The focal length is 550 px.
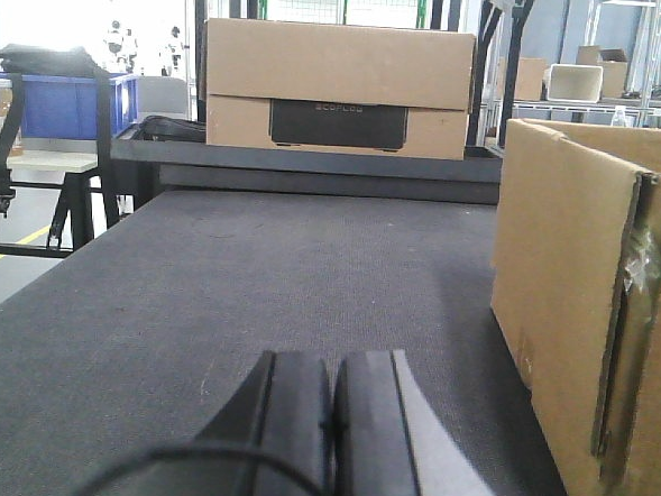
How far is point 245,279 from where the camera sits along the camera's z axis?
602mm

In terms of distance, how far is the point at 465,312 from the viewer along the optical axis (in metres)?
0.55

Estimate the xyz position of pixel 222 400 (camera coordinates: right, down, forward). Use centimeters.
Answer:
(-7.4, 10.5, 38.7)

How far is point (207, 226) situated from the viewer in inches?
31.21

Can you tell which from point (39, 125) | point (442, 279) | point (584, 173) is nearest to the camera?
point (584, 173)

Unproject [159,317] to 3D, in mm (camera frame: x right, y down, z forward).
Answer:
(-157, 63, 510)

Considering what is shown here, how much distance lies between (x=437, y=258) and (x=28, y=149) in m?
1.23

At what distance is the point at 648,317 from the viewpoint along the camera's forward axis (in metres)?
0.25

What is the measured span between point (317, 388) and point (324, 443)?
0.01 m

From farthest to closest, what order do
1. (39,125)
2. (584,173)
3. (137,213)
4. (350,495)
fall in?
(39,125) > (137,213) > (584,173) > (350,495)

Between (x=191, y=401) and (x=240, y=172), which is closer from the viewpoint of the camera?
(x=191, y=401)

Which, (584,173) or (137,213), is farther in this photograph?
(137,213)

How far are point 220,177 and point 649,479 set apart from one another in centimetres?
84.7

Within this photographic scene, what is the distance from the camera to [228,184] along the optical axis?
3.293ft

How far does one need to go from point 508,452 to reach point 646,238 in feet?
0.56

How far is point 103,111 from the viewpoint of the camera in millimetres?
1270

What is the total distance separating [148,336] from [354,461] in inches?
16.99

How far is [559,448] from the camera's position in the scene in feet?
1.09

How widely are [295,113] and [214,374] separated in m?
0.63

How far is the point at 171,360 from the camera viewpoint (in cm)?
43.5

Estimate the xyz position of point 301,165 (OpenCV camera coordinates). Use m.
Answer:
(-0.052, -0.147, 0.981)

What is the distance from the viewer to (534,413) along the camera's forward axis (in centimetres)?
39.3

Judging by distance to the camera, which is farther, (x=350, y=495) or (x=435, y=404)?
(x=435, y=404)
